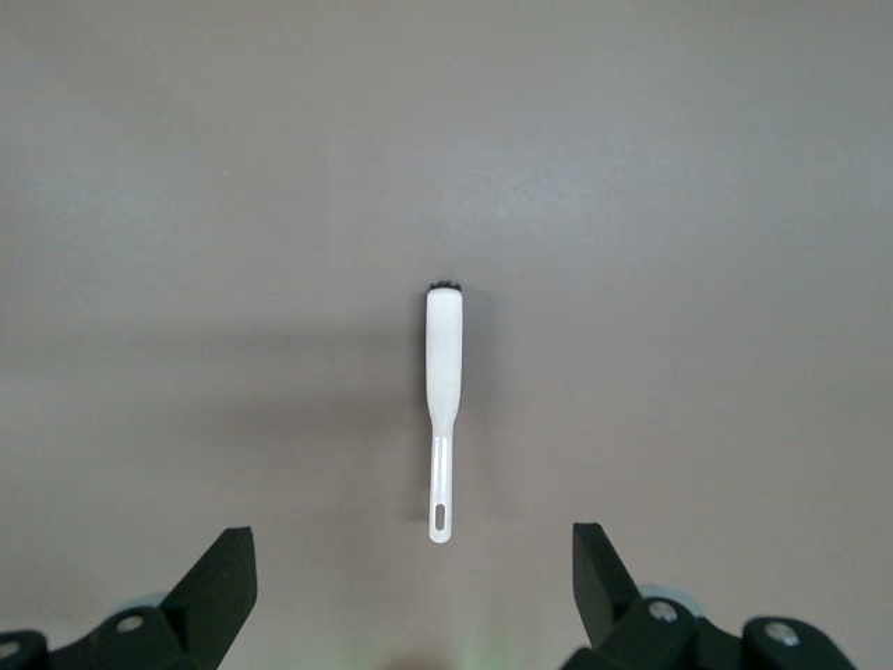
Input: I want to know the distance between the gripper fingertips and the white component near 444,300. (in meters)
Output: 0.431 meters
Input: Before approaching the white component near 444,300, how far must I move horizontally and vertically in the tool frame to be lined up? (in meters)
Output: right: 0.009 meters and up: 0.050 meters
